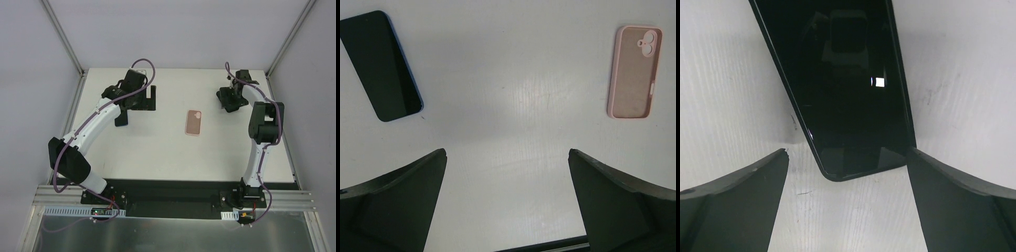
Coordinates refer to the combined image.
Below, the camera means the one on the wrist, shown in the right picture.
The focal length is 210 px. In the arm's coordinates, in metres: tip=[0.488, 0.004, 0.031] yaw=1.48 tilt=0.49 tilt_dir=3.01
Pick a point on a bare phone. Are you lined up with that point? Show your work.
Bare phone: pixel (848, 89)
Going straight down, the gripper lands at: (846, 143)
Gap right in the image: about 0.002 m
Gap up in the image: about 0.041 m
Image right, in the arm's axes = (cos(yaw), sin(yaw)) = (cos(1.48), sin(1.48)) = (0.091, 0.996)
Image up, in the arm's axes = (-sin(yaw), cos(yaw)) = (-0.996, 0.091)
Move = gap right * image right + gap up * image up = 0.002 * (0.091, 0.996) + 0.041 * (-0.996, 0.091) = (-0.041, 0.006) m
Goal = tip + move = (0.488, 0.004) + (-0.041, 0.006) = (0.447, 0.010) m
Distance to move = sqrt((-0.041)^2 + 0.006^2) = 0.041 m
Lined up (within 0.02 m)? 0.041 >= 0.02, so no
